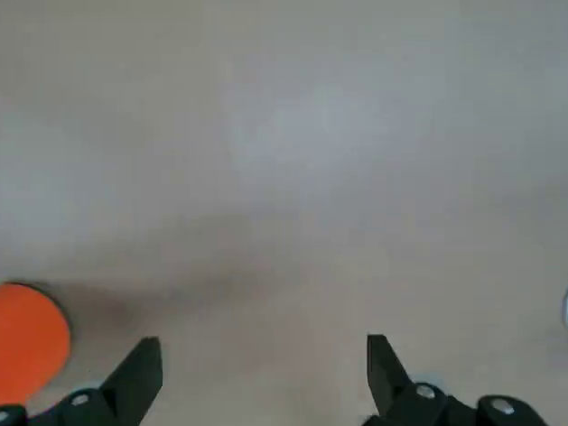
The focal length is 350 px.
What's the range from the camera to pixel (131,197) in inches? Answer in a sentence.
The camera sees pixel (131,197) at a depth of 22.1 in.
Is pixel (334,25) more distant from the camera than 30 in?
No
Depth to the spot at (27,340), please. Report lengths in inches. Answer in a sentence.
Along the camera's viewing axis, the spot at (27,340) is 19.3 in out.
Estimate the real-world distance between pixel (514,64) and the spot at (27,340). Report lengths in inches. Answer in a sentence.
As the crow flies, pixel (514,64) to the spot at (27,340) is 33.7 in.
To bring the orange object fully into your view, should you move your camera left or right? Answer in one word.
Left
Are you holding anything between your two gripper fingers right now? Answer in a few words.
No, the gripper is empty
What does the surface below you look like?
It is a smooth, plain greyish-beige surface with a soft patch of reflected light.
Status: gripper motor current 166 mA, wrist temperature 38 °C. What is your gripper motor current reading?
166 mA
